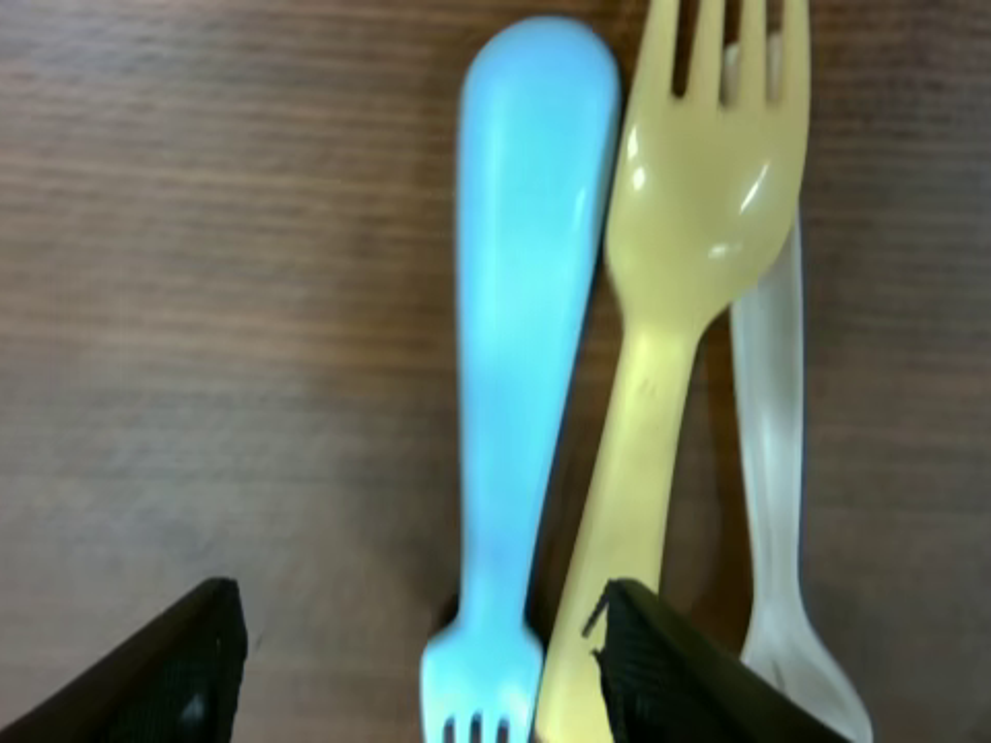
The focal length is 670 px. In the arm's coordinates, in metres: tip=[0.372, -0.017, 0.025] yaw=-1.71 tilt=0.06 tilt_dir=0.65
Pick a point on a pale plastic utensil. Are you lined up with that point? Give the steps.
Pale plastic utensil: at (539, 106)
Where the gripper would land: (431, 478)
Error right in the image ≈ 0.015 m
Error up in the image ≈ 0.066 m
Image right, in the arm's axes = (cos(yaw), sin(yaw)) = (cos(-1.71), sin(-1.71)) = (-0.139, -0.990)
Image up, in the arm's axes = (-sin(yaw), cos(yaw)) = (0.990, -0.139)
Move = error right · image right + error up · image up = 0.015 · (-0.139, -0.990) + 0.066 · (0.990, -0.139) = (0.063, -0.024) m
Goal = tip + move = (0.372, -0.017) + (0.063, -0.024) = (0.435, -0.041) m
Distance to move = √(0.063² + (-0.024)²) = 0.067 m
Lined up (within 0.02 m)? 0.067 ≥ 0.02, so no
